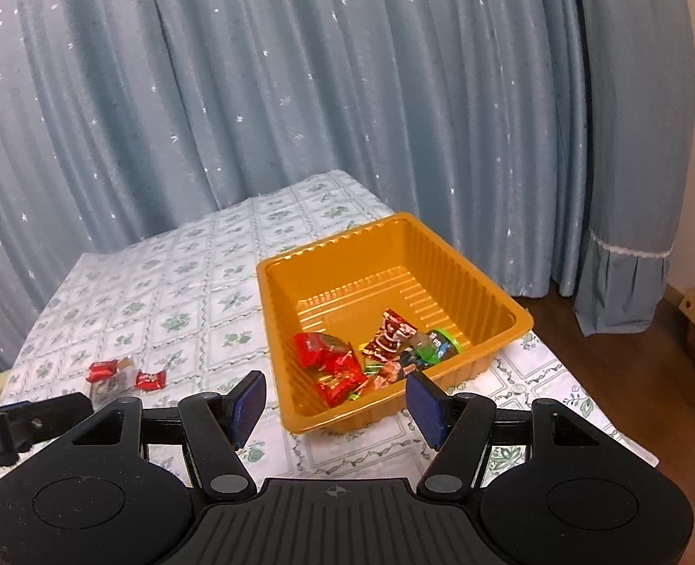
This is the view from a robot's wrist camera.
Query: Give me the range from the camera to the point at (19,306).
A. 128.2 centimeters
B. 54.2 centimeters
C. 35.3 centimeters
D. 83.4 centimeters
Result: D.
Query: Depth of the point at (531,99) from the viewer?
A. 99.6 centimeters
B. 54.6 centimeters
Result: A.
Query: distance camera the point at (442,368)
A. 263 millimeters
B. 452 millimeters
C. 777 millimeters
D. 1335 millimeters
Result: A.
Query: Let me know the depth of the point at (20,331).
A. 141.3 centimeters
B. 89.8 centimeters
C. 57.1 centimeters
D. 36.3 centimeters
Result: B.
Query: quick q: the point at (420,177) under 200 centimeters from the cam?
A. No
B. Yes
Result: B.
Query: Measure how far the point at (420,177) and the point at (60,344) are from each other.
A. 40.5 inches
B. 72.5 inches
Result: A.
